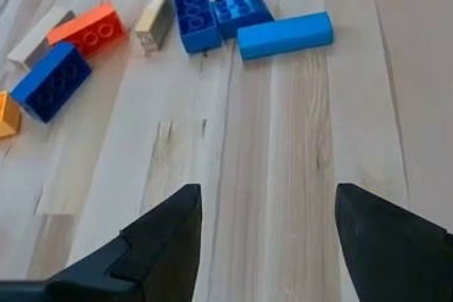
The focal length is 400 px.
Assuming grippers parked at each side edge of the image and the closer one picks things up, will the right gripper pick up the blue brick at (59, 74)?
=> no
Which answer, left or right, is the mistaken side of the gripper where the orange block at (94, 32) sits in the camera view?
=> right
